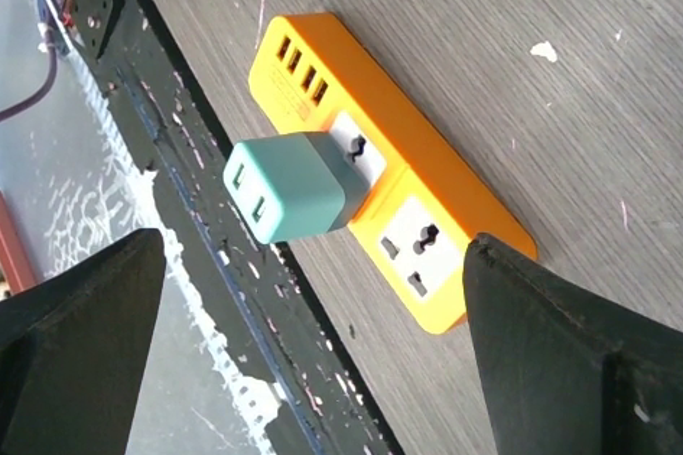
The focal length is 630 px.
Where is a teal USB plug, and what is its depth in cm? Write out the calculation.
Position in the image: (296, 187)
Endpoints: (231, 196), (361, 176)
Size in pixels = sqrt((361 - 231)**2 + (196 - 176)**2) = 132 px
True size ~ 5.5 cm
Distance = focal length * true size / size in pixels = 630 * 5.5 / 132 = 26.2 cm
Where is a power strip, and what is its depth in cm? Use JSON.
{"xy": [322, 88], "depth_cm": 28.1}
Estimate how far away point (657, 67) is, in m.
0.201
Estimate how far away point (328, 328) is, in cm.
35.7
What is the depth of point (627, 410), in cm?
6.9
